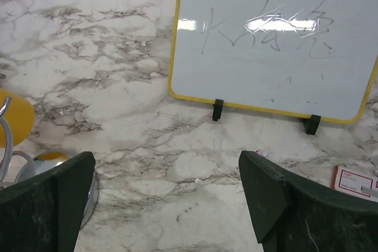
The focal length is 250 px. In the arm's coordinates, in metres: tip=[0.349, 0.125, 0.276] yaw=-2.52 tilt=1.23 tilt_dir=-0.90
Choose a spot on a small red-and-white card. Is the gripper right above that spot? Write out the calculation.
Small red-and-white card: at (354, 181)
Going straight down, the gripper lands at: (192, 191)
Offset right in the image ≈ 0.238 m
Offset up in the image ≈ 0.006 m
Image right, in the arm's axes = (cos(yaw), sin(yaw)) = (cos(-2.52), sin(-2.52)) = (-0.813, -0.582)
Image up, in the arm's axes = (-sin(yaw), cos(yaw)) = (0.582, -0.813)
Move = offset right × image right + offset up × image up = 0.238 × (-0.813, -0.582) + 0.006 × (0.582, -0.813) = (-0.190, -0.143) m
Goal = tip + move = (0.349, 0.125) + (-0.190, -0.143) = (0.159, -0.018) m
Distance to move = √((-0.190)² + (-0.143)²) = 0.238 m
Lined up (within 0.02 m)? 0.238 ≥ 0.02, so no
